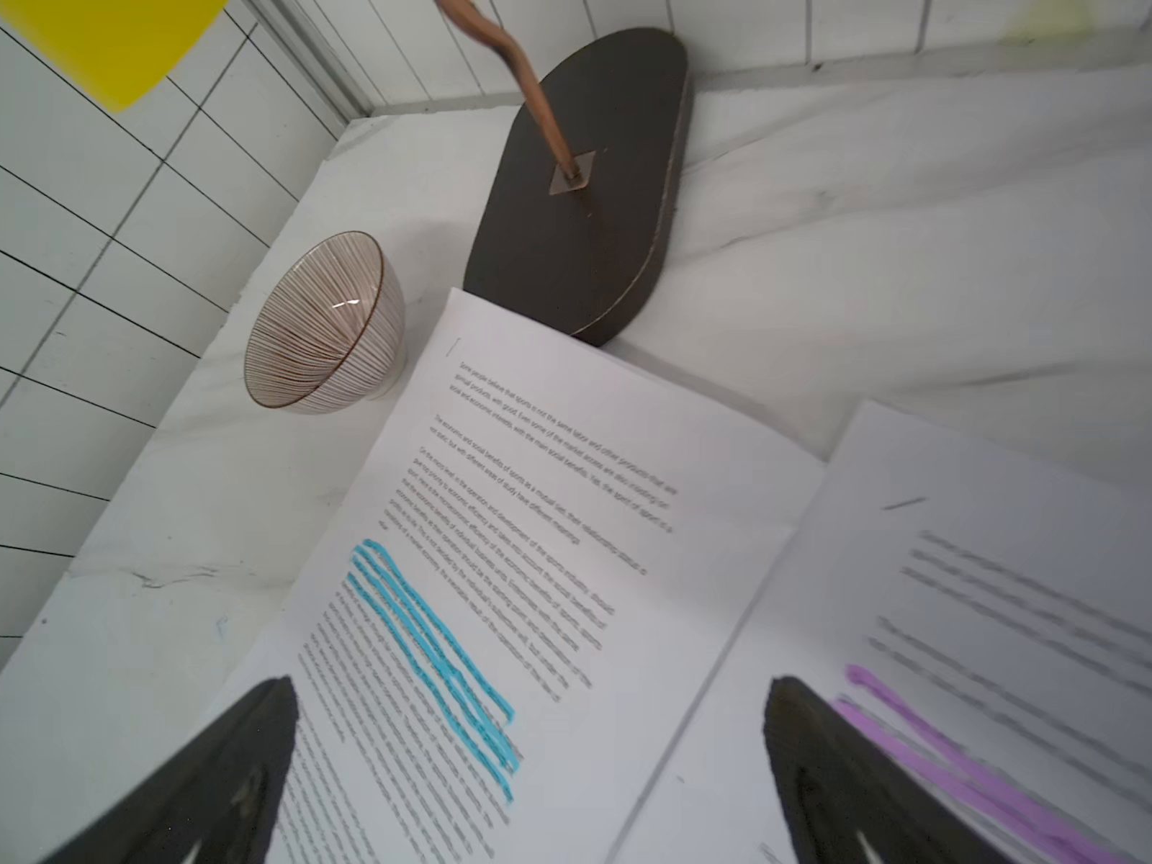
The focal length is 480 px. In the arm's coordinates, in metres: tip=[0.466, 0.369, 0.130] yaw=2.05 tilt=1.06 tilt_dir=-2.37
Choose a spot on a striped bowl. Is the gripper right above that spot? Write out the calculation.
Striped bowl: pixel (326, 346)
Spot straight below the gripper: (658, 720)
Error right in the picture ≈ -0.196 m
Error up in the picture ≈ 0.211 m
Picture right, in the arm's axes = (cos(yaw), sin(yaw)) = (cos(2.05), sin(2.05)) = (-0.461, 0.887)
Picture up, in the arm's axes = (-sin(yaw), cos(yaw)) = (-0.887, -0.461)
Move = error right * picture right + error up * picture up = -0.196 * (-0.461, 0.887) + 0.211 * (-0.887, -0.461) = (-0.097, -0.271) m
New position = tip + move = (0.466, 0.369) + (-0.097, -0.271) = (0.369, 0.098) m
Length of the move = sqrt((-0.097)^2 + (-0.271)^2) = 0.288 m
Lined up (within 0.02 m)? 0.288 >= 0.02, so no
